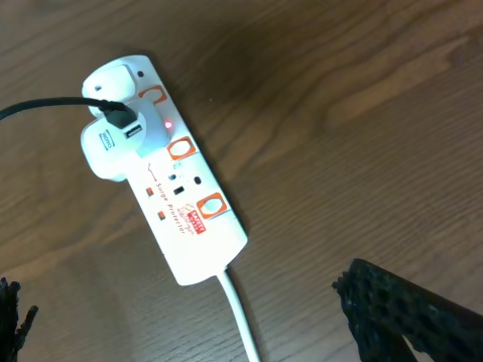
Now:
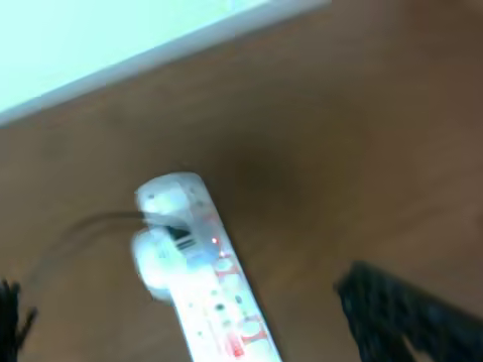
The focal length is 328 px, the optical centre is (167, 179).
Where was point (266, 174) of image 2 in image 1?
[223, 45]
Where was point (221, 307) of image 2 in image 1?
[181, 189]
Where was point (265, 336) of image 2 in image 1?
[227, 211]
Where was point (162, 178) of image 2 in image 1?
[109, 65]
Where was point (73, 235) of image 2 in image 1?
[27, 143]
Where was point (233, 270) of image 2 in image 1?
[191, 152]
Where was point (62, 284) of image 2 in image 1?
[26, 193]
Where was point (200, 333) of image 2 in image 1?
[161, 217]
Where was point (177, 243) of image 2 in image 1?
[125, 131]
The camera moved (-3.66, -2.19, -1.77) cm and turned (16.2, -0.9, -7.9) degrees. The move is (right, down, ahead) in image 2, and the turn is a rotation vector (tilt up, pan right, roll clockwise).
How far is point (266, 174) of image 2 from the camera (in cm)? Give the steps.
In image 1: (223, 45)
Lens distortion: small
Without the rotation = (223, 45) rotated by (-16.2, 0.9, 7.9) degrees = (235, 152)
Shift in x = 235 - 266 = -31 px
Pixels from centre = 235 - 167 = 68 px
Depth = (focal length · move right - pixels from centre · move ahead) / shift = (328 · (-3.66) - 68 · (-1.77)) / (-31) = (-1200.48 - (-120.36)) / (-31) = -1080.12 / (-31) = 34.8 cm
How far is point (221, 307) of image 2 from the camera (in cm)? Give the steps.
In image 1: (181, 189)
Lens distortion: small
Without the rotation = (181, 189) rotated by (-16.2, 0.9, 7.9) degrees = (179, 287)
Shift in x = 179 - 221 = -42 px
Pixels from centre = 179 - 167 = 12 px
Depth = (focal length · move right - pixels from centre · move ahead) / shift = (328 · (-3.66) - 12 · (-1.77)) / (-42) = (-1200.48 - (-21.24)) / (-42) = -1179.24 / (-42) = 28.1 cm
